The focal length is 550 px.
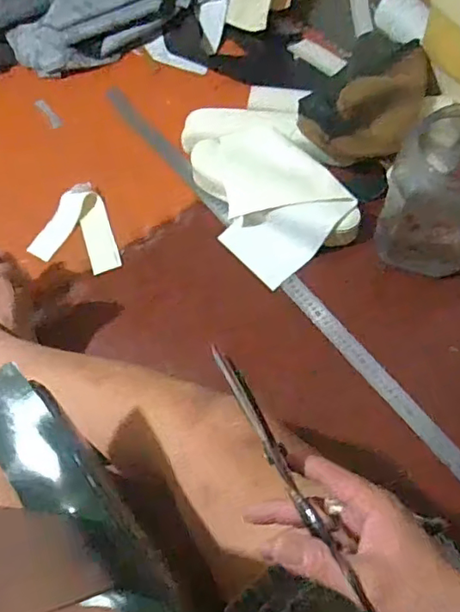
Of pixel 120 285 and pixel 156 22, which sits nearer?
pixel 120 285

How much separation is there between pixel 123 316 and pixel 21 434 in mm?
472

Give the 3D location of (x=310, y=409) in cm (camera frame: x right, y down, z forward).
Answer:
(11.6, 14.9, 78.3)

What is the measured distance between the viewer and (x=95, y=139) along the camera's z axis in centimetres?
102.4

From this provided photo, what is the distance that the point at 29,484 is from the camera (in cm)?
40.9

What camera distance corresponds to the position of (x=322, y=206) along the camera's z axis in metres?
0.87

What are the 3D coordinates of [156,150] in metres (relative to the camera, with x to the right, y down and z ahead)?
(-0.131, -0.274, 1.003)

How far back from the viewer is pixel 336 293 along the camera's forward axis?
86.6cm

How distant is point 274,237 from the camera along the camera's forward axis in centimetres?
89.8

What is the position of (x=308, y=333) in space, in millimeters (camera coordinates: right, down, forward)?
(114, 41, 803)

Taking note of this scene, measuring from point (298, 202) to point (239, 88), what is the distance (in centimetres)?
29.3

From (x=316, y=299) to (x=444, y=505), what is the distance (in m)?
0.34

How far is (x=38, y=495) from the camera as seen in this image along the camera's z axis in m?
0.41

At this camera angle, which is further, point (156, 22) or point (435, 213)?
point (156, 22)

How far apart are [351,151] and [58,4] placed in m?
0.66

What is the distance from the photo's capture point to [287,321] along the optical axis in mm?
814

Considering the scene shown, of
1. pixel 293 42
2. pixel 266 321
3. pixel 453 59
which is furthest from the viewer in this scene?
pixel 293 42

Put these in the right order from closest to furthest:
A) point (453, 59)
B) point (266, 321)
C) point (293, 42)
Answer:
point (266, 321), point (453, 59), point (293, 42)

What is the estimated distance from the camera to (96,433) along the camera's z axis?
0.60 meters

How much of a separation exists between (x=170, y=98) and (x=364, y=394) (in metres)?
0.66

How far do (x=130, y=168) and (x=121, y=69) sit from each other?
0.795ft

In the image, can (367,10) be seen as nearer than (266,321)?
No

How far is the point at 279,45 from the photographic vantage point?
1069 millimetres
